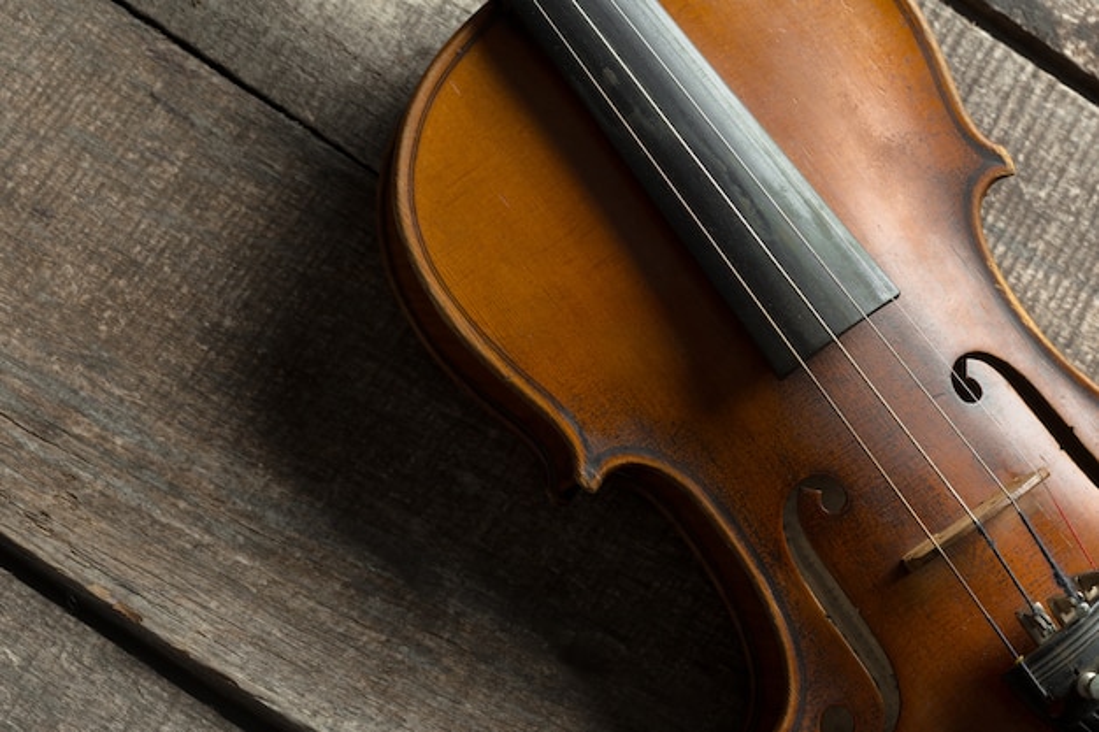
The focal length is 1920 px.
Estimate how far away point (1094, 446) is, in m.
0.486
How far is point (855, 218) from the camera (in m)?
0.500
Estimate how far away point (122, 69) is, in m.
0.567
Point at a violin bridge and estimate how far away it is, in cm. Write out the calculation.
Position in the image: (969, 522)
Edges: (905, 566), (1048, 471)
Apparent span = √((1048 − 905)² + (566 − 471)²) = 172 px
Actual span ≈ 4.3 cm
Distance = focal length × actual span ÷ apparent span = 1920 × 4.3 ÷ 172 = 48.0 cm
